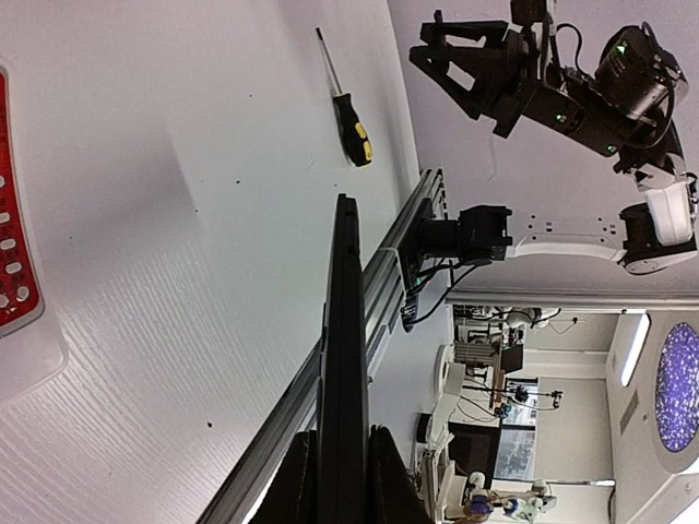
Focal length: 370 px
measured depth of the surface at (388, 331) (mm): 477
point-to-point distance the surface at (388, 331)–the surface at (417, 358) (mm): 199
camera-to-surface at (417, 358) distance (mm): 640
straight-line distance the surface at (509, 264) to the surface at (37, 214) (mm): 818
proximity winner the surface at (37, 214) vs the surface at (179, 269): surface at (37, 214)
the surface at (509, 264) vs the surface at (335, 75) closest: surface at (335, 75)
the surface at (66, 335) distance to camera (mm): 135
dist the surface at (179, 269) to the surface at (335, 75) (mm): 266
